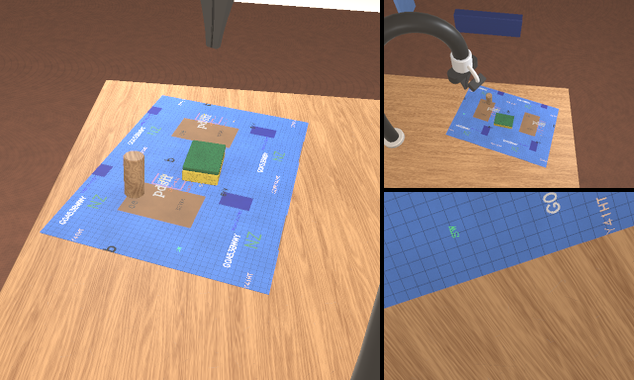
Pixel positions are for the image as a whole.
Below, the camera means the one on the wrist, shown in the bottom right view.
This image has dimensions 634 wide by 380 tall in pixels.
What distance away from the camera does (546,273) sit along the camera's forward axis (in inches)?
15.40

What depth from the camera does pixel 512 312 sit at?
40.0cm

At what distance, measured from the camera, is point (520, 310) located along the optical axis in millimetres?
400

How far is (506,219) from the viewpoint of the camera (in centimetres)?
37.3

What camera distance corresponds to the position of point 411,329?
400 mm

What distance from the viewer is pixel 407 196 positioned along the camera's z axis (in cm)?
36.2

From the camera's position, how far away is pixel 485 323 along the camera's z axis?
1.319 feet

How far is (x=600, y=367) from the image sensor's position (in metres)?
0.422

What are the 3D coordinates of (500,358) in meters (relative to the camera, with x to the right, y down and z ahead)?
(-0.006, 0.052, 0.414)

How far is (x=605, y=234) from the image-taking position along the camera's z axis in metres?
0.383

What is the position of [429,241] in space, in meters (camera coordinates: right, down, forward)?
(-0.053, -0.030, 0.375)
